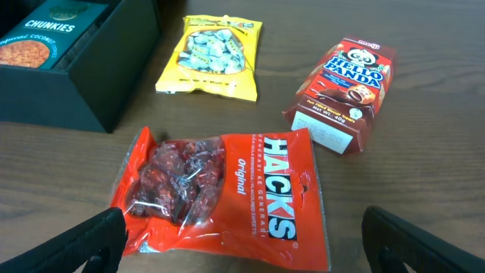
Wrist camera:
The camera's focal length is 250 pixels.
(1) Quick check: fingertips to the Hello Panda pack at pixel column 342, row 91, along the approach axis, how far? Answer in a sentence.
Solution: Along where the gripper points, the separation between its tips and the Hello Panda pack at pixel column 342, row 91 is 0.159 metres.
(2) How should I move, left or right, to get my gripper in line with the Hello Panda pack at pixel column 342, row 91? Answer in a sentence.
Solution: With the gripper as reference, the Hello Panda pack at pixel column 342, row 91 sits to the right.
